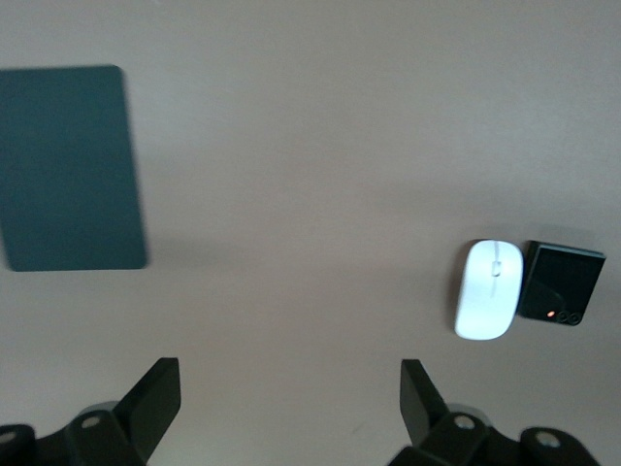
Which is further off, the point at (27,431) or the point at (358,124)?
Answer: the point at (358,124)
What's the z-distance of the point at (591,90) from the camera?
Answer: 360 millimetres
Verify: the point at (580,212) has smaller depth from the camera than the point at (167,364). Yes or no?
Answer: no
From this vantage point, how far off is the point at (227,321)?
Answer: 423 millimetres
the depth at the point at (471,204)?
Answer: 388 millimetres
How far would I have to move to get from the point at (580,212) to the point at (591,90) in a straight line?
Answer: 119 millimetres
